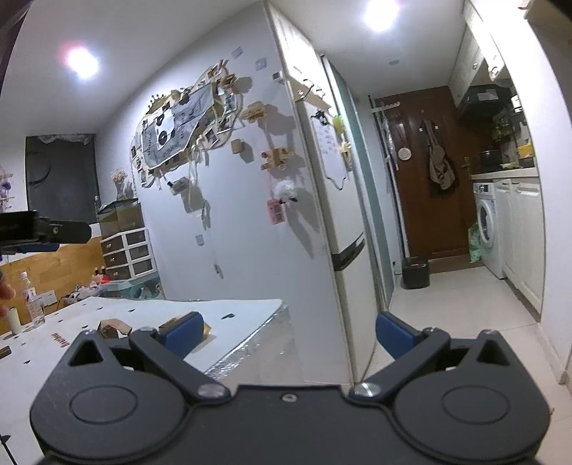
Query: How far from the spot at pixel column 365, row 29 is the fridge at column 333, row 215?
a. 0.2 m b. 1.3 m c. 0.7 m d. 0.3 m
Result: b.
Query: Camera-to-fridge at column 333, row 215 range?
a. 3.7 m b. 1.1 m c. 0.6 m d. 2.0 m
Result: b.
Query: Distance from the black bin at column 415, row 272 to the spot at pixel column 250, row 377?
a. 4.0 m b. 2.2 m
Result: b.
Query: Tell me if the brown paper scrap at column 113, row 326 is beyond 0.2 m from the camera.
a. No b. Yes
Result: b.
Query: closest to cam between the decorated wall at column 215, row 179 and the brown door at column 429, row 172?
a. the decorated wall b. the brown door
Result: a.
